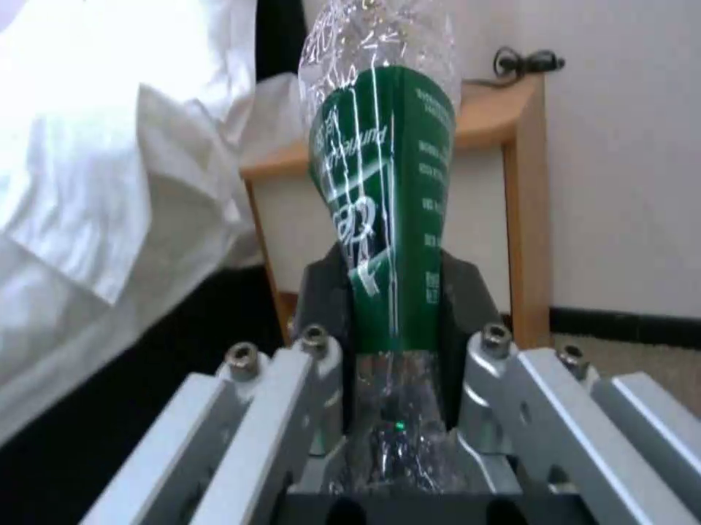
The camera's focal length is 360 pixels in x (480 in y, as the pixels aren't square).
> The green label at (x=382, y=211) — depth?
4.1 inches from the camera.
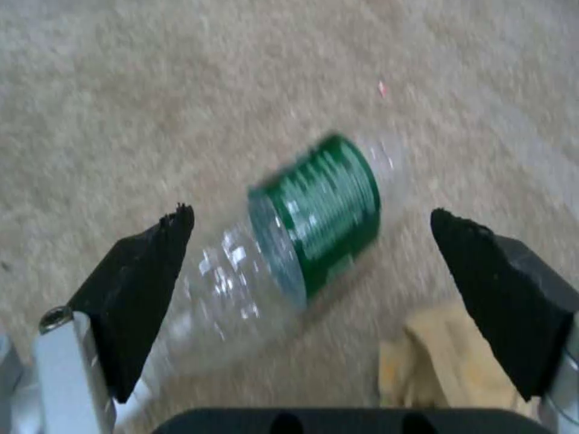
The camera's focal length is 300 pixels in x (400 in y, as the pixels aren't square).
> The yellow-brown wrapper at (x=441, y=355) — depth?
6.9 inches from the camera.
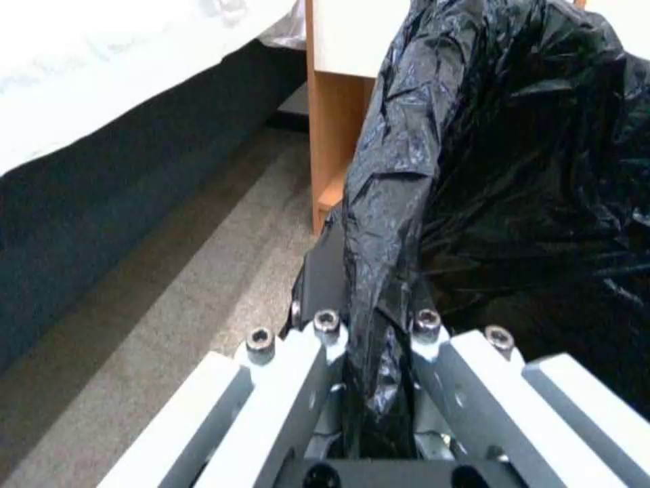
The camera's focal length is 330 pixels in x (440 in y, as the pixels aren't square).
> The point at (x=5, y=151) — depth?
10.0 inches from the camera.
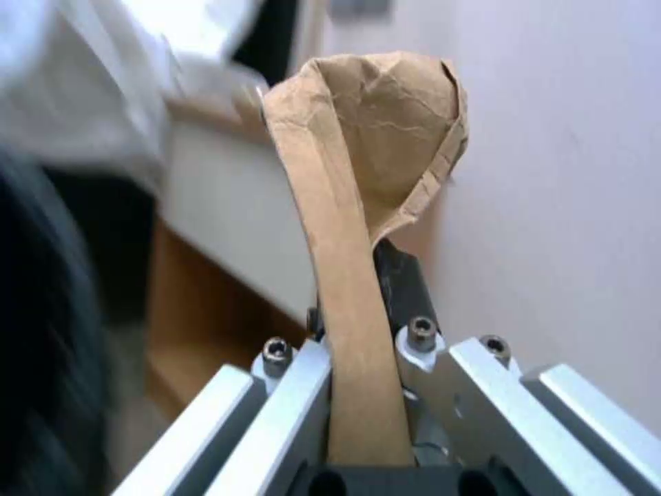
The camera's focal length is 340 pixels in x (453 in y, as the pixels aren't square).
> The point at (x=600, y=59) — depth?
20.9 inches from the camera.
